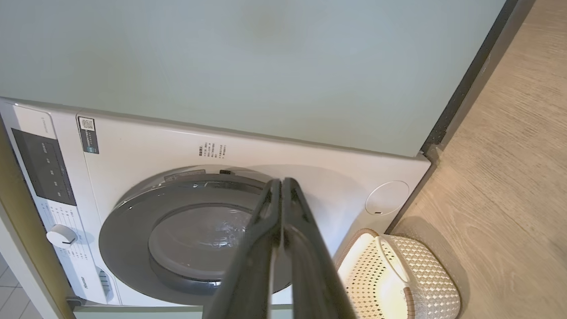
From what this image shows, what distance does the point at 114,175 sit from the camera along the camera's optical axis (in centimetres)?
42.6

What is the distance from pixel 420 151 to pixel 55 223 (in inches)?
30.39

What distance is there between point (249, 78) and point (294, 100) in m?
0.080

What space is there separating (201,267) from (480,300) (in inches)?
23.98

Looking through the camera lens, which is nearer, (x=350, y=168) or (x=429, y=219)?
(x=350, y=168)

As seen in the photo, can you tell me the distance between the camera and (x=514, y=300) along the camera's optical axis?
14.94 inches

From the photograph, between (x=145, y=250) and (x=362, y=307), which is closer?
(x=145, y=250)

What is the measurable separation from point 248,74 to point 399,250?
1.443 ft

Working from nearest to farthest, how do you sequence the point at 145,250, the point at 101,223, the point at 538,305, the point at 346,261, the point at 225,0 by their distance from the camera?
the point at 225,0 < the point at 538,305 < the point at 101,223 < the point at 145,250 < the point at 346,261

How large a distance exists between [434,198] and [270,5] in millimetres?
523

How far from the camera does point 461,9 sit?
1.211 feet

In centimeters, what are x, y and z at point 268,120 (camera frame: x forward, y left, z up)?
(41.7, 2.6, 6.5)

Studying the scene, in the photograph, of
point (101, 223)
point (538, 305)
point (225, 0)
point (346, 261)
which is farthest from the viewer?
point (346, 261)

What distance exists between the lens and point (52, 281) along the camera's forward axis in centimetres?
57.3

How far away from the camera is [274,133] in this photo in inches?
17.00

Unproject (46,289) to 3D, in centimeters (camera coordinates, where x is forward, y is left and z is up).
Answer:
(55.7, 56.4, -31.1)

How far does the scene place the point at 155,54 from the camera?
0.332 metres

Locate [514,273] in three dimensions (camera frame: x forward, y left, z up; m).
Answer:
(0.387, -0.377, -0.186)

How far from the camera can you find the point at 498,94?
1.481 ft

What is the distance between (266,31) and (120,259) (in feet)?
1.801

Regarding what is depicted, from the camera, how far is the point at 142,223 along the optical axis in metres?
0.496

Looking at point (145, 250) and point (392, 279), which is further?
point (392, 279)

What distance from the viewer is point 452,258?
19.53 inches
